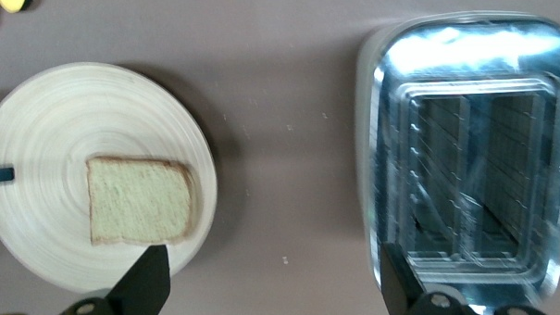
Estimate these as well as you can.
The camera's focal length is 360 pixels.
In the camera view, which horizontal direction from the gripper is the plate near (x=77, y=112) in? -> left
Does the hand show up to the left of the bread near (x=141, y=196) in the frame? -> No.
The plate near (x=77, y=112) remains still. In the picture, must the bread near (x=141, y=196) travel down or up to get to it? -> up
